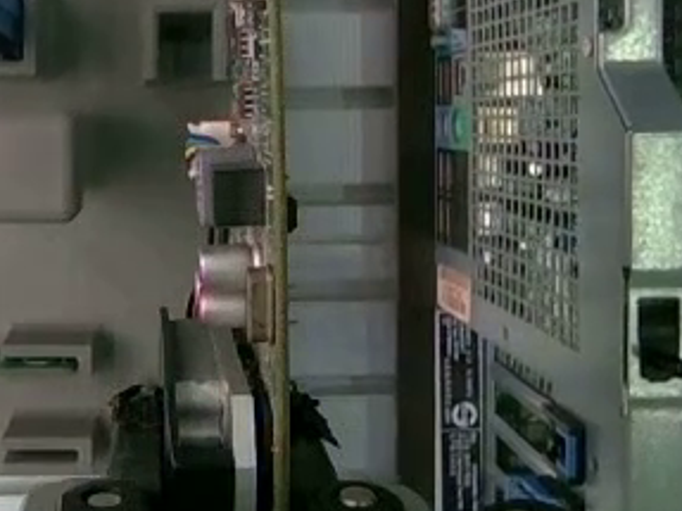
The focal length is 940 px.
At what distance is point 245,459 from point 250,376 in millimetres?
17

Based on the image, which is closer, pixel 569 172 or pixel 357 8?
pixel 569 172

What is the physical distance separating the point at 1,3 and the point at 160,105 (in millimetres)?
93

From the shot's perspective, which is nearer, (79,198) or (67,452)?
(79,198)

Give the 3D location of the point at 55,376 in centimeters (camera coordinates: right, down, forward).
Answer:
(-11.4, 4.9, 37.1)

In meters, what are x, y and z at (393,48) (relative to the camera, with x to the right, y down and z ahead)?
(0.021, -0.085, 0.386)

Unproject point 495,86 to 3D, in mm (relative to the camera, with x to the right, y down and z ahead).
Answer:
(50, -56, 316)

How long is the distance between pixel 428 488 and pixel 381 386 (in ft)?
0.142

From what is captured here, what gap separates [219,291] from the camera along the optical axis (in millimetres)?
144

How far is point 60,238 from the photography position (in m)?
0.368

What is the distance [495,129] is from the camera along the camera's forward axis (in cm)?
31.8

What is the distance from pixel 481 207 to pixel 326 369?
0.353ft

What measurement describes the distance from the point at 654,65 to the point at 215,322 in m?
0.150

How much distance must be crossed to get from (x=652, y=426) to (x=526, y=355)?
0.199ft

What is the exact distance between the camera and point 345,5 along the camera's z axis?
15.00 inches

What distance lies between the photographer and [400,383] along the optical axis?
1.285 feet

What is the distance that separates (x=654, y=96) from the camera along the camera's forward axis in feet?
0.782

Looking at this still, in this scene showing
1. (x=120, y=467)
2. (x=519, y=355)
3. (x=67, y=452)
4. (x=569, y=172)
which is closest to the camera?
(x=120, y=467)

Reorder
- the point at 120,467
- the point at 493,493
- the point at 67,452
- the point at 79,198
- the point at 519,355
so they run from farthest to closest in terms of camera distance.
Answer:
the point at 493,493 > the point at 67,452 > the point at 519,355 > the point at 79,198 > the point at 120,467

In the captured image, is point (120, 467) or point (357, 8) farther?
point (357, 8)

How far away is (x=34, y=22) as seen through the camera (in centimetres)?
31.8

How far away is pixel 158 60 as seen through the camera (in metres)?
0.330

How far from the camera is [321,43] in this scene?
0.381 meters
